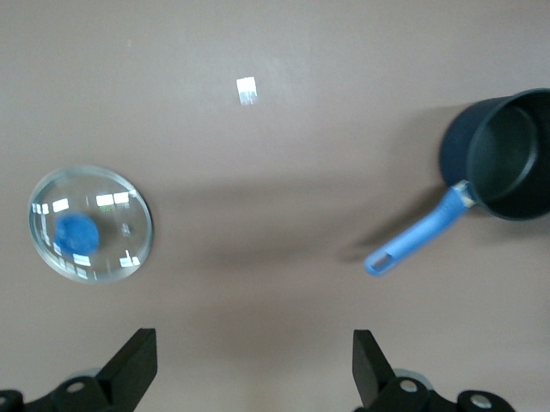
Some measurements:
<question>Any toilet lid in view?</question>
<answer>no</answer>
<question>Where in the image do you see the lid, and how far from the camera (in meters)?</question>
<answer>(x=90, y=223), 0.429m</answer>
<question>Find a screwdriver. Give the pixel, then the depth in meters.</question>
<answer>no screwdriver in this image</answer>
